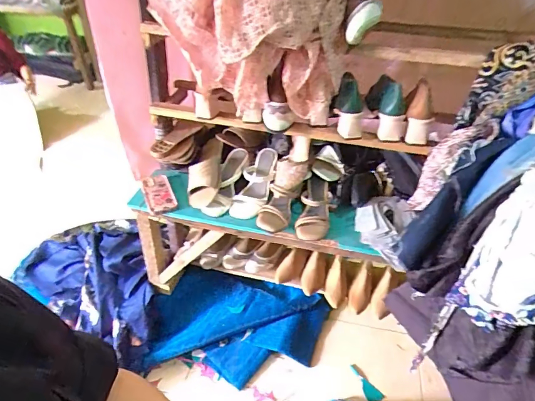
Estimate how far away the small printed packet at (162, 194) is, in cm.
110.0
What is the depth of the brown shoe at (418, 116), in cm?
87.5
